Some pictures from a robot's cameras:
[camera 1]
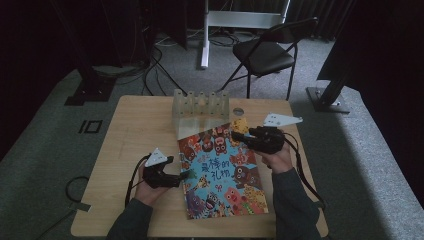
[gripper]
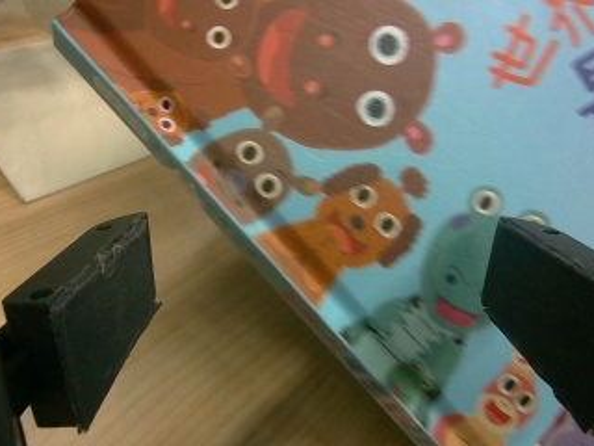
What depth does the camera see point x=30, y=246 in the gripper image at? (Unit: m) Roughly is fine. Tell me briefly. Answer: Roughly 0.17 m from the viewpoint.
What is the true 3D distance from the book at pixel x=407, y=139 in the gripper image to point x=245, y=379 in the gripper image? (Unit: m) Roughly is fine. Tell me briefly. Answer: The distance is about 0.11 m.
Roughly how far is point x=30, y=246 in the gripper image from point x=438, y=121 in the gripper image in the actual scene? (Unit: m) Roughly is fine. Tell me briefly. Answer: Around 0.17 m, point to point.
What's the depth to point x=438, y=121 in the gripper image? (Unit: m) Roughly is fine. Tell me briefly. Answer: The depth is 0.12 m.
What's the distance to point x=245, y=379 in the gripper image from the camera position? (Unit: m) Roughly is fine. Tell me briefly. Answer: Looks like 0.16 m.
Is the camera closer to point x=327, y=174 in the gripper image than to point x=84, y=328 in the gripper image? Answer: nope
